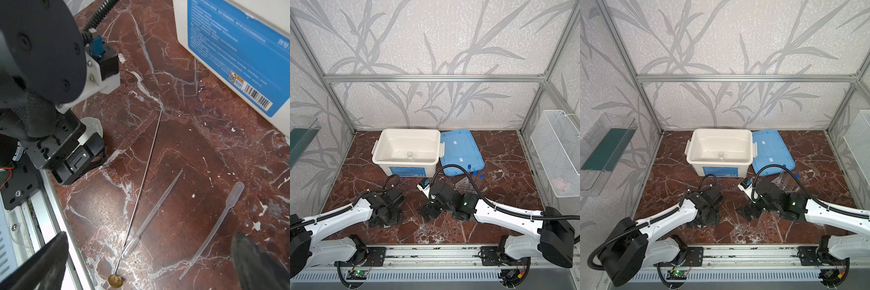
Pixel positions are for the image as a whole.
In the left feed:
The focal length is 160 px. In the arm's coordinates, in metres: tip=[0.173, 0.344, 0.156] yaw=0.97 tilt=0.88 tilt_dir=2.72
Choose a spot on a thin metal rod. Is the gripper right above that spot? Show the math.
Thin metal rod: pixel (142, 185)
Spot straight below the gripper: (168, 226)
Error right in the picture ≈ -0.038 m
Error up in the picture ≈ 0.053 m
Picture right, in the arm's axes = (cos(yaw), sin(yaw)) = (cos(0.97), sin(0.97)) = (0.565, 0.825)
Picture up, in the arm's axes = (-sin(yaw), cos(yaw)) = (-0.825, 0.565)
Move = error right × picture right + error up × picture up = -0.038 × (0.565, 0.825) + 0.053 × (-0.825, 0.565) = (-0.065, -0.001) m
Goal = tip + move = (0.173, 0.344) + (-0.065, -0.001) = (0.108, 0.343) m
Distance to move = √((-0.065)² + (-0.001)²) = 0.065 m
Lined up (within 0.02 m)? 0.065 ≥ 0.02, so no
